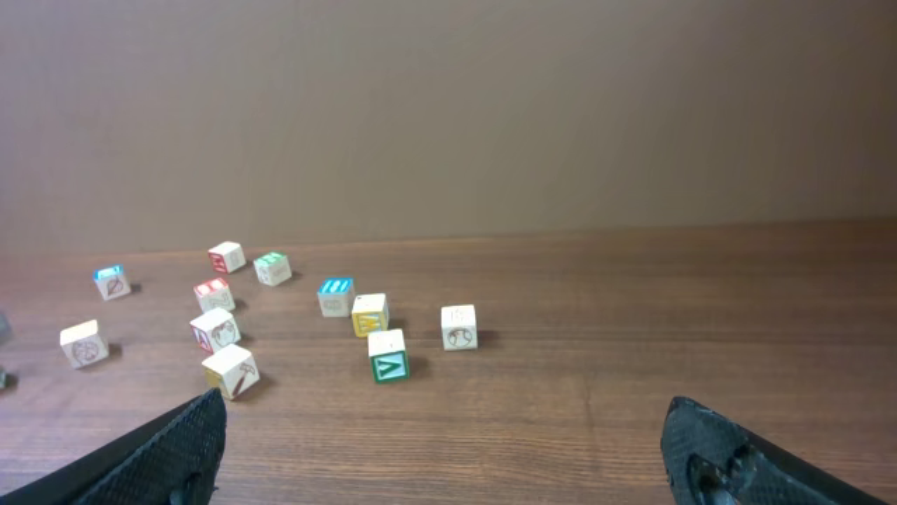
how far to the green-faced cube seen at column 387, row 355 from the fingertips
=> 28.2 cm
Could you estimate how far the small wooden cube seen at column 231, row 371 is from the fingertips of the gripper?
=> 32.9 cm
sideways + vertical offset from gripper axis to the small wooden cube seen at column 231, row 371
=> left: 17.4 cm and down: 17.0 cm
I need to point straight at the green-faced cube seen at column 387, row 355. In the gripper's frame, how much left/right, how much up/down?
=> left: 4.8 cm and down: 15.9 cm
